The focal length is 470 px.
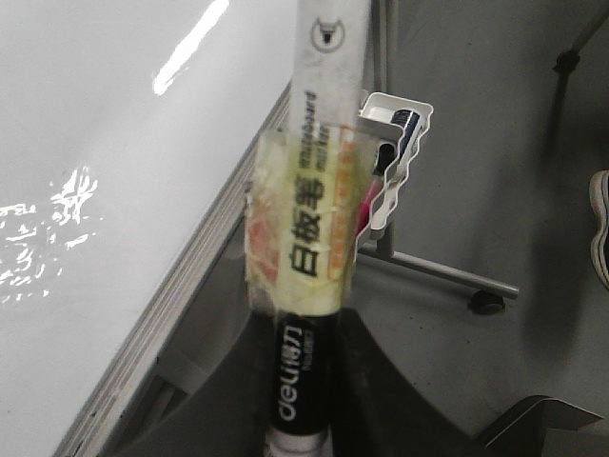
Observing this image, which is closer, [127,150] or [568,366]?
[127,150]

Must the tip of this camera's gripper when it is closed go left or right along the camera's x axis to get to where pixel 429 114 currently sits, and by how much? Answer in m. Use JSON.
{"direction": "right", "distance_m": 0.159}

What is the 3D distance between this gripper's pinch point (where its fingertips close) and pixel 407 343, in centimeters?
106.3

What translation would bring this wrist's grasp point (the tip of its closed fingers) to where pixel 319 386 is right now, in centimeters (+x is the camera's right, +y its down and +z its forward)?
(0.3, 0.3, -1.9)

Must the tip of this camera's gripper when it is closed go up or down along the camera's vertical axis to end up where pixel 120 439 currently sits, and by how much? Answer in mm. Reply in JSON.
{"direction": "down", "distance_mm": 79}

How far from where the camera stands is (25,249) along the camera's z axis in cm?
20.9

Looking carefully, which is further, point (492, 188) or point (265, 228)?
point (492, 188)

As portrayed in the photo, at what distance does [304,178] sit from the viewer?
97 mm

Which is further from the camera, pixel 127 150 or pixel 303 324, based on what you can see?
pixel 127 150

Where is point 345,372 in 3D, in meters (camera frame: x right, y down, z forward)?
(0.008, 0.030, 0.088)

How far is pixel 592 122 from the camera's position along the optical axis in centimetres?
141.3

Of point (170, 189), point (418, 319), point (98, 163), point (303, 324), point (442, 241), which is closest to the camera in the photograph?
point (303, 324)

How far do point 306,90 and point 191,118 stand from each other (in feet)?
0.603

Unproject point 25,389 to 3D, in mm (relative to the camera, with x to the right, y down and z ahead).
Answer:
(-121, 78, 204)

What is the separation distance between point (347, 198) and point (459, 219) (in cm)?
125.3

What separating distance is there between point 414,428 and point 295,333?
0.034 m

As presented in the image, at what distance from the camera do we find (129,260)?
0.776ft

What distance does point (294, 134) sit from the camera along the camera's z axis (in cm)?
9.8

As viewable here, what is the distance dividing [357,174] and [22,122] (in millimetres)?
181

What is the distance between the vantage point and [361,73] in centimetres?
9.2

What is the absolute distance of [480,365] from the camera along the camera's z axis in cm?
106.5

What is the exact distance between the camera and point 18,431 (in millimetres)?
201

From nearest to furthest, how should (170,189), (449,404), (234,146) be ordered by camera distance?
(170,189)
(234,146)
(449,404)

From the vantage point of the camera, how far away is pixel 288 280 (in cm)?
9.7

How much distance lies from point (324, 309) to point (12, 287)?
0.171 metres

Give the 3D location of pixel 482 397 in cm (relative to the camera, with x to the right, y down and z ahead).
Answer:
(38.5, 40.7, 102.6)

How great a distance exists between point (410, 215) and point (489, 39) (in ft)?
2.601
